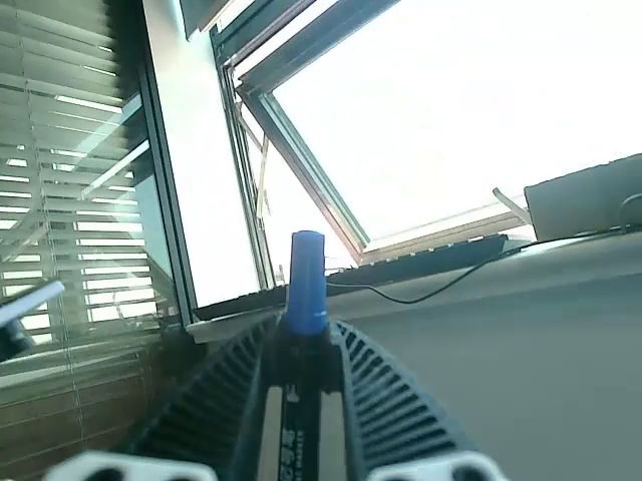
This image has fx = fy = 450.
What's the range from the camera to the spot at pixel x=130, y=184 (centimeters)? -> ~63.8 cm.
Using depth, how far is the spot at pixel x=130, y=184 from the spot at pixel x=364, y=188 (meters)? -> ~0.340 m.
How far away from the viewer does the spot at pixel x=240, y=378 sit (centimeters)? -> ~9.9 cm.
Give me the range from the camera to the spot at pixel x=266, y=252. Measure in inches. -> ~27.3 in.
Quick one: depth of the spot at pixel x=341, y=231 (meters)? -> ~0.734 m.
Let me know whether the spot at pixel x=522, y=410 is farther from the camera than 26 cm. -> Yes.
